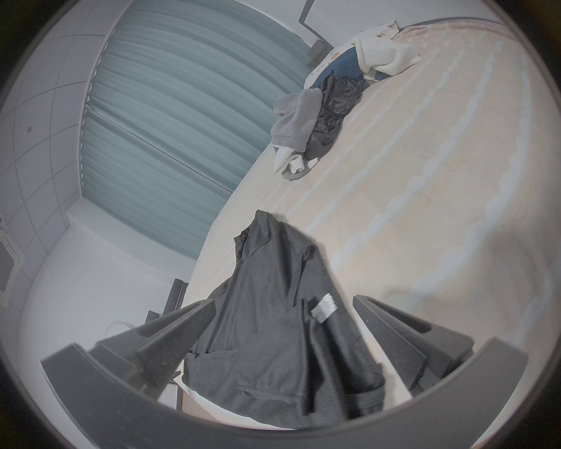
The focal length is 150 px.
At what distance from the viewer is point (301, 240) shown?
8.45 inches

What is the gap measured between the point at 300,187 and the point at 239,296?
0.876 feet

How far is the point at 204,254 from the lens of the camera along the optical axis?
3.607ft

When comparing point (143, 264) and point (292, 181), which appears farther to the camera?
point (143, 264)

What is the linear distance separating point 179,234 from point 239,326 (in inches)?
92.02

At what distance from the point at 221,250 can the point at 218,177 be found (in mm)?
1242

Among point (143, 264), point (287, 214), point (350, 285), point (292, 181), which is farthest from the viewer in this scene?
point (143, 264)

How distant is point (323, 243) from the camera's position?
0.643 ft

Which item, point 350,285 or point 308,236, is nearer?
point 350,285

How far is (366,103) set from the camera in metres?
0.26

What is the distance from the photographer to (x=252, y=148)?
4.797ft

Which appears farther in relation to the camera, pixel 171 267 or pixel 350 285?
pixel 171 267

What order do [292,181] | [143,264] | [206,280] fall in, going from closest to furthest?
[292,181] → [206,280] → [143,264]

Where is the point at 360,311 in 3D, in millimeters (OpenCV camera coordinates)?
(50, 54, 79)

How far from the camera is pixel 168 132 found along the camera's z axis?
1224 millimetres

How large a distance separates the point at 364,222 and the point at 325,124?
0.27 m

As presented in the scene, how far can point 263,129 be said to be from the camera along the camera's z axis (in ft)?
4.47

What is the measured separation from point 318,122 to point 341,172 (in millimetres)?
147

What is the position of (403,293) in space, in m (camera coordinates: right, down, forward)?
(0.097, 0.054, 0.092)

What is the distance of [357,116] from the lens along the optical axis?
0.27 m

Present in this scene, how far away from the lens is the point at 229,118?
4.140 ft

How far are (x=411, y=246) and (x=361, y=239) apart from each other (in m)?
0.05

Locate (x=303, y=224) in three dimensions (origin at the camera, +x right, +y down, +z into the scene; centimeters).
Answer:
(3.9, 0.1, 25.1)
